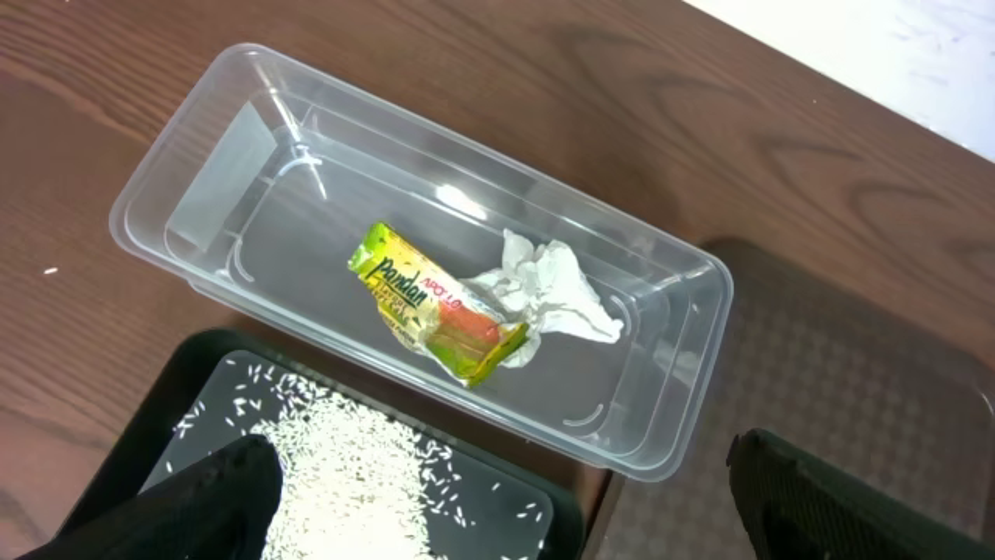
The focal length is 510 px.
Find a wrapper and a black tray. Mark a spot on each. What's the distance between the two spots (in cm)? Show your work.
Wrapper: at (428, 304), depth: about 34.2 cm
Black tray: at (188, 388), depth: about 32.5 cm
Gap across the image: about 16.3 cm
Depth gap = 34.2 - 32.5 = 1.7 cm
Total distance = sqrt(gap across the image^2 + depth gap^2) = sqrt(16.3^2 + 1.7^2) = 16.4 cm
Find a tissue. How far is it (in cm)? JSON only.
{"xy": [554, 288], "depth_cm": 34.0}
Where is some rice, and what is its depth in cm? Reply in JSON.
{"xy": [358, 483], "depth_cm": 33.0}
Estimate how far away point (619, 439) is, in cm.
33.6
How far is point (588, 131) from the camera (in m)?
0.423
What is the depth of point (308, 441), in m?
0.332
